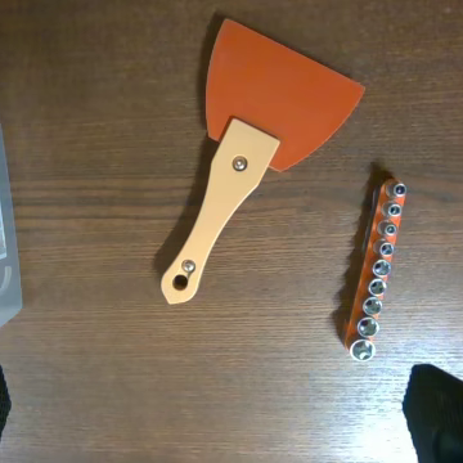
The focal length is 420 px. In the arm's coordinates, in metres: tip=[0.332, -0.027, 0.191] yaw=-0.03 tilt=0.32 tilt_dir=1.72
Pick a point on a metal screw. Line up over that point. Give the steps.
Metal screw: pixel (241, 162)
Spot straight below the gripper: (221, 248)
Error right in the image ≈ 0.012 m
Error up in the image ≈ 0.058 m
Image right, in the arm's axes = (cos(yaw), sin(yaw)) = (cos(-0.03), sin(-0.03)) = (1.000, -0.030)
Image up, in the arm's axes = (-sin(yaw), cos(yaw)) = (0.030, 1.000)
Move = error right × image right + error up × image up = 0.012 × (1.000, -0.030) + 0.058 × (0.030, 1.000) = (0.014, 0.058) m
Goal = tip + move = (0.332, -0.027) + (0.014, 0.058) = (0.346, 0.031) m
Distance to move = √(0.014² + 0.058²) = 0.060 m
Already lined up (within 0.02 m)? 0.060 ≥ 0.02, so no
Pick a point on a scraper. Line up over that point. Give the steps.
Scraper: pixel (281, 102)
Spot straight below the gripper: (221, 248)
Error right in the image ≈ 0.037 m
Error up in the image ≈ 0.097 m
Image right, in the arm's axes = (cos(yaw), sin(yaw)) = (cos(-0.03), sin(-0.03)) = (1.000, -0.030)
Image up, in the arm's axes = (-sin(yaw), cos(yaw)) = (0.030, 1.000)
Move = error right × image right + error up × image up = 0.037 × (1.000, -0.030) + 0.097 × (0.030, 1.000) = (0.040, 0.096) m
Goal = tip + move = (0.332, -0.027) + (0.040, 0.096) = (0.372, 0.069) m
Distance to move = √(0.040² + 0.096²) = 0.104 m
Already lined up (within 0.02 m)? 0.104 ≥ 0.02, so no
